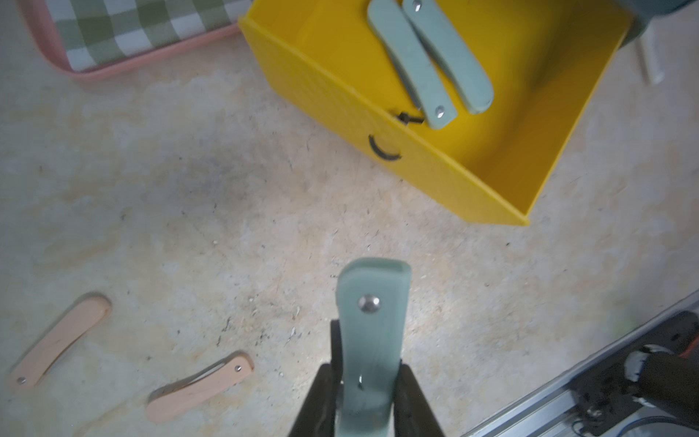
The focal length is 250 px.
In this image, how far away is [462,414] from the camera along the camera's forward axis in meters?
0.27

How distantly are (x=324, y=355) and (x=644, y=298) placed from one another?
417 millimetres

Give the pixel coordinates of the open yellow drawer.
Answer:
(339, 105)

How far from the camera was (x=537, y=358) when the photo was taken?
0.28 m

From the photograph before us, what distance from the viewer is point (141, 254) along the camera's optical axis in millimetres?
239

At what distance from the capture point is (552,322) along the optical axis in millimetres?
287

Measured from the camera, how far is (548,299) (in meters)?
0.29

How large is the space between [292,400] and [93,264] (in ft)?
0.74

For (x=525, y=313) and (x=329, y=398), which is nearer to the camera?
(x=329, y=398)

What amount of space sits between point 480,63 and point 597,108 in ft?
0.73

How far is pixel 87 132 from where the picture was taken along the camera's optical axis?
9.36 inches

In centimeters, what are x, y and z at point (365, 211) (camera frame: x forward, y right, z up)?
(26.4, 1.8, 0.6)

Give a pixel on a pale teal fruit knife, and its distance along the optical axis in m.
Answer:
(371,333), 0.073 m

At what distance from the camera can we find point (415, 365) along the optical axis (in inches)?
10.44

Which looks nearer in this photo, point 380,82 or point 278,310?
point 380,82

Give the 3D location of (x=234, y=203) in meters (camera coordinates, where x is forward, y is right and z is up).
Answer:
(0.250, -0.114, 0.013)

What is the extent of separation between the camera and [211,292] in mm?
244

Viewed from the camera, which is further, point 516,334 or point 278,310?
point 516,334

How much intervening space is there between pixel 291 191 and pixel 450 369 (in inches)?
10.06
